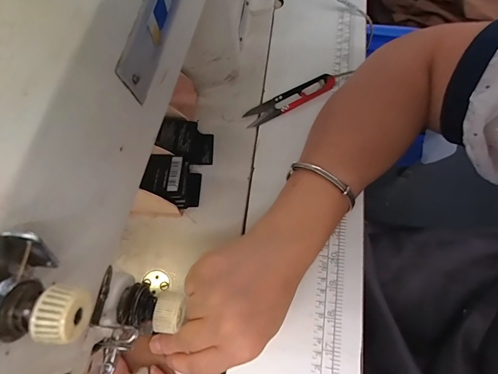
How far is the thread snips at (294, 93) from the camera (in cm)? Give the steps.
Edge pixels: (247, 127), (335, 82)
Real size ≈ 10.8 cm
Apparent size = √((335 - 247)² + (127 - 82)²) = 99 px
Focal length ≈ 320 px
Distance = focal length · real size / apparent size = 320 · 10.8 / 99 = 34.9 cm
